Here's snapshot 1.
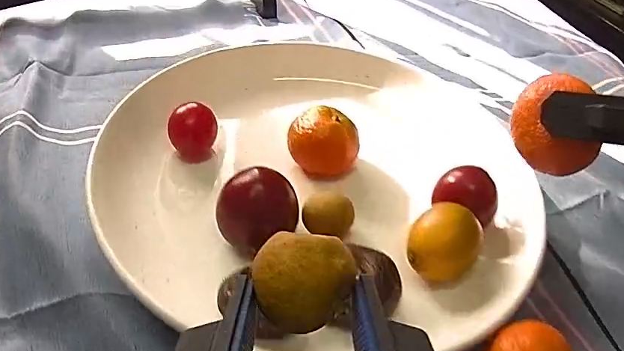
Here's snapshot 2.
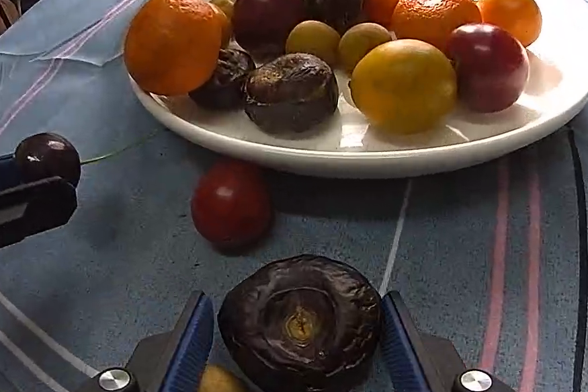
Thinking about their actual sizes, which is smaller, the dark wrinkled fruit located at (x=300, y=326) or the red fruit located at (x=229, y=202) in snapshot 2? red fruit
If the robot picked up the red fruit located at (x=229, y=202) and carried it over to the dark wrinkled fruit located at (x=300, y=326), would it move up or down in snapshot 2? down
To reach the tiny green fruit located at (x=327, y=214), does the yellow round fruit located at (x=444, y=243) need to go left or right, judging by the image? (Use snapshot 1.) left
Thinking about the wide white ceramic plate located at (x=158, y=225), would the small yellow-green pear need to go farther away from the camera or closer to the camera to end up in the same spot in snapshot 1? farther
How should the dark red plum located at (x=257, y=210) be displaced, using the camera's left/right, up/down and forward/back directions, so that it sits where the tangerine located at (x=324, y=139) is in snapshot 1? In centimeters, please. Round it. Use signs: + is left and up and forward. -3, +4, +5
